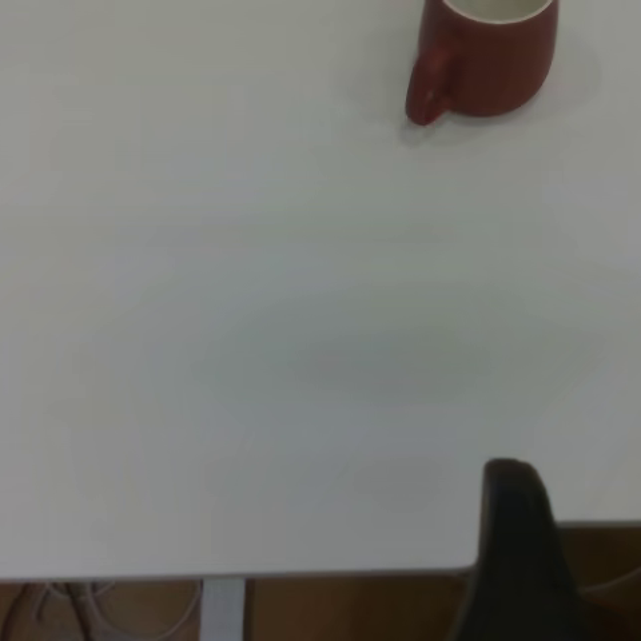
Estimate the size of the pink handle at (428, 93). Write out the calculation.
Real size: about 5.5 cm
Opposite edges: (427, 125), (431, 46)
Size in pixels = sqrt((431 - 427)^2 + (125 - 46)^2) = 79 px
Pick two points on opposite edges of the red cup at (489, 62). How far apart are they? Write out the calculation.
Real size: about 9.2 cm
Opposite edges: (415, 62), (550, 62)
Size in pixels = 550 - 415 = 135 px
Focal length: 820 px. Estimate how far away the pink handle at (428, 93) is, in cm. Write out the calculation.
Distance = focal length * real size / size in pixels = 820 * 5.5 / 79 = 57.1 cm
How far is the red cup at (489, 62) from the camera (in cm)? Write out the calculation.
Distance = focal length * real size / size in pixels = 820 * 9.2 / 135 = 55.9 cm
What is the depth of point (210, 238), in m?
0.545
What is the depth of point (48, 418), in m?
0.493
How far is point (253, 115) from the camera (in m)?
0.588
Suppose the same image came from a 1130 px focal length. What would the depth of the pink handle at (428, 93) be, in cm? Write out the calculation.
Distance = focal length * real size / size in pixels = 1130 * 5.5 / 79 = 78.7 cm
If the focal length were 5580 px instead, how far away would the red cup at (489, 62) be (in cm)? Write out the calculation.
Distance = focal length * real size / size in pixels = 5580 * 9.2 / 135 = 380.3 cm
